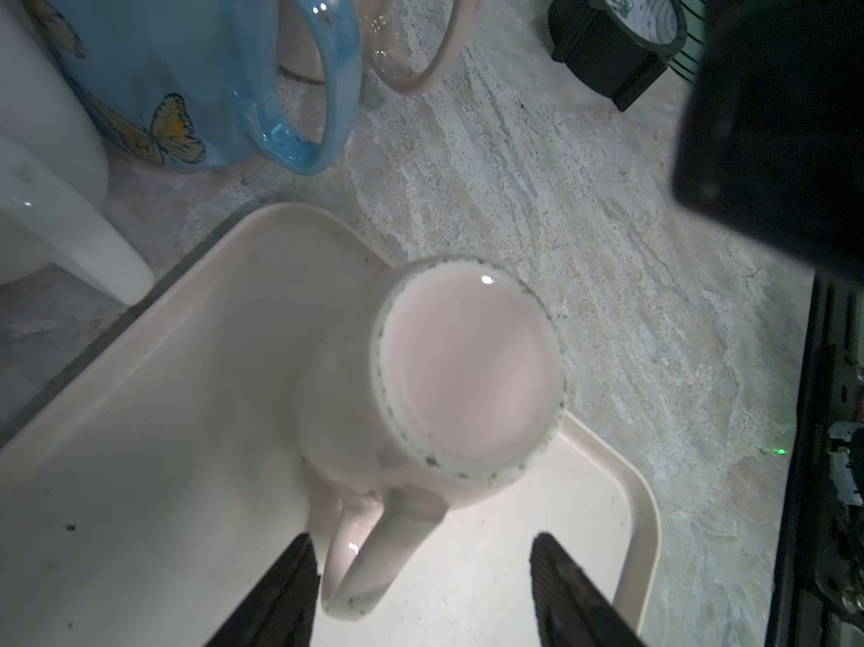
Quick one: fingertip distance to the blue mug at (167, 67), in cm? Around 16.6 cm, I'd say.
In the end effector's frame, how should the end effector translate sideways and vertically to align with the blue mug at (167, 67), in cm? Move the gripper 8.5 cm to the left and 10.9 cm up.
